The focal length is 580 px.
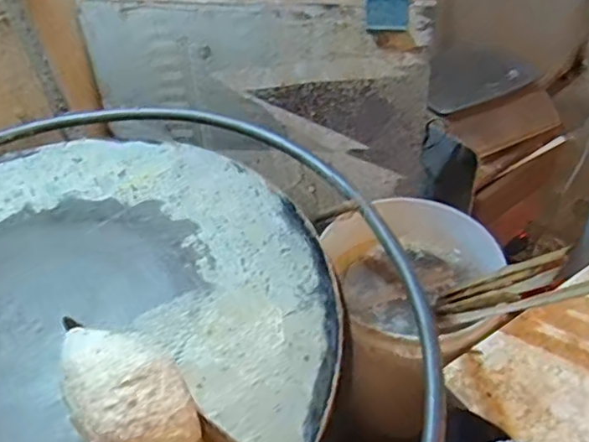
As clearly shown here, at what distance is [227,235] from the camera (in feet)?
2.245

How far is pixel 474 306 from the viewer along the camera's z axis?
2.626ft

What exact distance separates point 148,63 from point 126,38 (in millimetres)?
55

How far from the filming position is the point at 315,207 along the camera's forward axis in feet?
3.787

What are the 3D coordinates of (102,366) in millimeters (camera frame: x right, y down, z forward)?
(-161, 122, 487)

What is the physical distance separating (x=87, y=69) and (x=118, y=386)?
0.740 m

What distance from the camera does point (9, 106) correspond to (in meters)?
0.993

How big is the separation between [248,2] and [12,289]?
1.941ft

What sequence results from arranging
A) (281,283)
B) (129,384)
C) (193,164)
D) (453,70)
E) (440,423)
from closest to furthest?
1. (129,384)
2. (440,423)
3. (281,283)
4. (193,164)
5. (453,70)

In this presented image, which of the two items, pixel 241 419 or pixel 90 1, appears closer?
pixel 241 419

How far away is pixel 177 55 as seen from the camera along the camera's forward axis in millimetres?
1015

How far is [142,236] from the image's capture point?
0.689 meters

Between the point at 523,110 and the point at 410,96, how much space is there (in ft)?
1.801

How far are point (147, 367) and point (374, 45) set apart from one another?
68.2cm

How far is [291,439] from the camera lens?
508 mm

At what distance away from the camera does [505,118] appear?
56.03 inches

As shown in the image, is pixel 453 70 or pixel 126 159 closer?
pixel 126 159

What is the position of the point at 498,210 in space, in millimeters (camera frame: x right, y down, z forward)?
(553, -30, 1586)

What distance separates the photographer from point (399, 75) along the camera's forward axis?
986 millimetres

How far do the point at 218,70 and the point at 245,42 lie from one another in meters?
0.073

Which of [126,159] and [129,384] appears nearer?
[129,384]

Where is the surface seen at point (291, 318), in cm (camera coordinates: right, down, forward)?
(-0.4, 9.9, 59.4)

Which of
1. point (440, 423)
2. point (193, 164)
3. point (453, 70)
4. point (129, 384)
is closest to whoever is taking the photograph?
point (129, 384)
